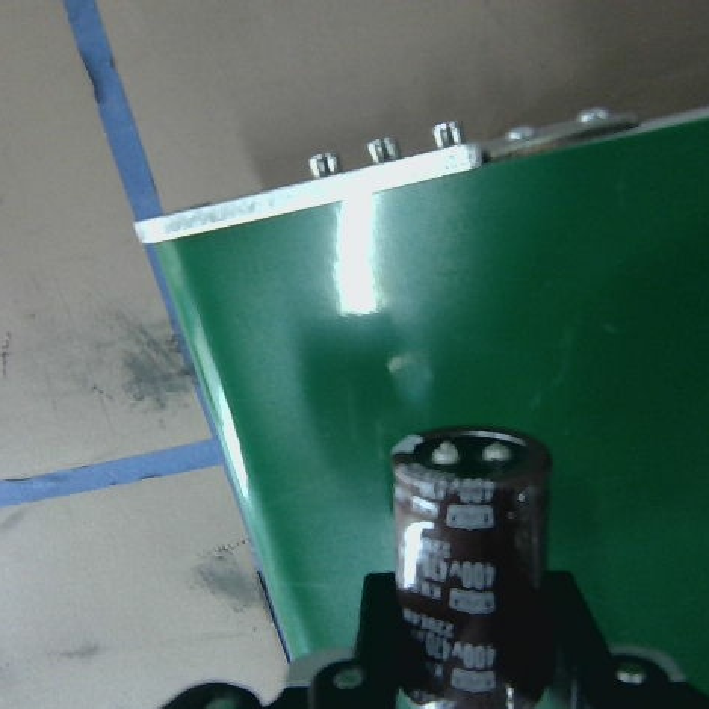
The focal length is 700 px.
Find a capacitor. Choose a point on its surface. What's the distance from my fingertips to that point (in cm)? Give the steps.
Where the fingertips would meet: at (466, 616), depth: about 16.0 cm
Capacitor: at (470, 484), depth: about 12.0 cm
Forward = object depth - fingertip depth = 12.0 - 16.0 = -4.0 cm
Right of the fingertips: about -0.2 cm
Down from the fingertips: about -3.7 cm
Total distance = sqrt(forward^2 + right^2 + down^2) = sqrt((-4.0)^2 + (-0.2)^2 + (-3.7)^2) = 5.5 cm
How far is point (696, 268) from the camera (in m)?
0.157
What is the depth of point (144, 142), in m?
0.223
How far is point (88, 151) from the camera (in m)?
0.226
